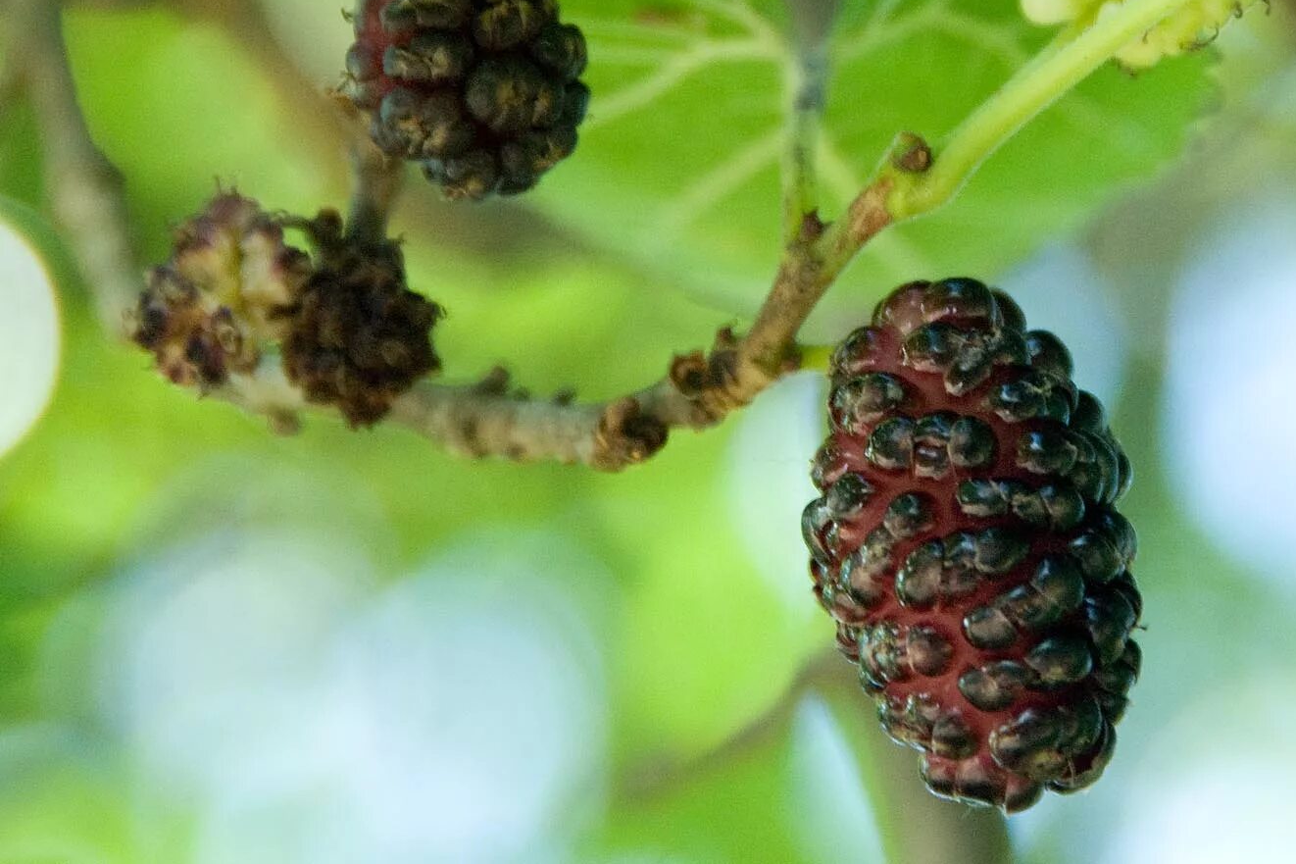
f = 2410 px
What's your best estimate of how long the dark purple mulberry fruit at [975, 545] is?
0.9 inches

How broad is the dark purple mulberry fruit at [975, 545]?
0.6 inches

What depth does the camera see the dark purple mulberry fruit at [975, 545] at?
4.2 inches

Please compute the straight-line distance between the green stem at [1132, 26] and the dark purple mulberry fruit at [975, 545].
1.0 inches

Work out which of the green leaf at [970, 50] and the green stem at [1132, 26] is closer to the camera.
The green stem

